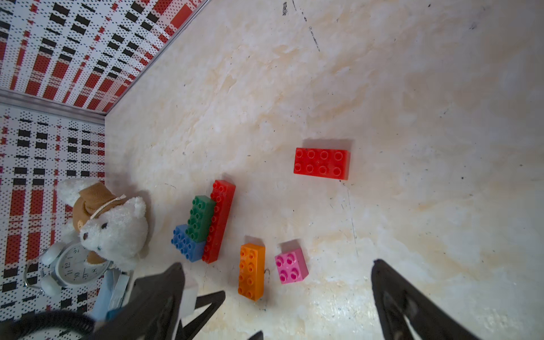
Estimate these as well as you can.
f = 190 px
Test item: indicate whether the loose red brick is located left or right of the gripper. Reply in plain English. Easy: right.
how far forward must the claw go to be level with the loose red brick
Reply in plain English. Close to 5.6 in.
